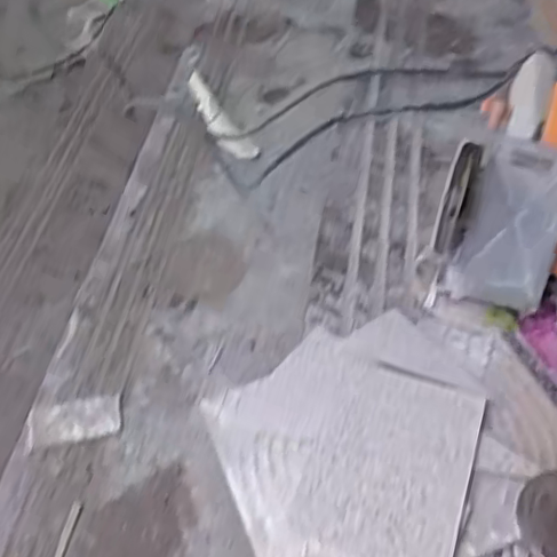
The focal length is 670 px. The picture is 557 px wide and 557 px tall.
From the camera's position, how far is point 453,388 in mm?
624

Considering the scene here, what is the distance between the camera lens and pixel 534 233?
2.179 ft

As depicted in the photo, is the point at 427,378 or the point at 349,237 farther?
the point at 349,237

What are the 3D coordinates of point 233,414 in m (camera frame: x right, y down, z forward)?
(-0.042, 0.127, 0.627)

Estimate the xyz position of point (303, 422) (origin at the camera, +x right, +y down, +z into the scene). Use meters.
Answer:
(0.023, 0.131, 0.612)

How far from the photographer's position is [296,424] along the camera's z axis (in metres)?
0.612

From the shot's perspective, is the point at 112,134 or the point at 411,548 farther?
the point at 112,134

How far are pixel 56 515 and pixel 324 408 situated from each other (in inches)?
14.93

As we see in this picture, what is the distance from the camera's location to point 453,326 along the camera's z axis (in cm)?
68.8

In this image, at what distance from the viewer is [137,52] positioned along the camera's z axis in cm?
155.7

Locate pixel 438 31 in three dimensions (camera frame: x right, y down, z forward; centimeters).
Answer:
(24.0, -37.1, 101.2)

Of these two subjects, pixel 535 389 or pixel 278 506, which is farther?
pixel 535 389

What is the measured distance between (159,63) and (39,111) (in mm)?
307

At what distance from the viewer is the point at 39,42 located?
6.506 feet

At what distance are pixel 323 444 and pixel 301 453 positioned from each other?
21 millimetres

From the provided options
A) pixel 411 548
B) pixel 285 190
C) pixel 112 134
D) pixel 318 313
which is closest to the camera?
pixel 411 548

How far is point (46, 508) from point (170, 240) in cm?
43.4

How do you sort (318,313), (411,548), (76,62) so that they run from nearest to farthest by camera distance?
(411,548) → (318,313) → (76,62)

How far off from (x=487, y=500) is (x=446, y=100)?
541 mm

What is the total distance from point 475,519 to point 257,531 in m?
0.180

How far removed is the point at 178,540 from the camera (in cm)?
76.6

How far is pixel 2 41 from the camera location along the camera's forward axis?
6.448 ft

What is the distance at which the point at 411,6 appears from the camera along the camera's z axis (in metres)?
1.041
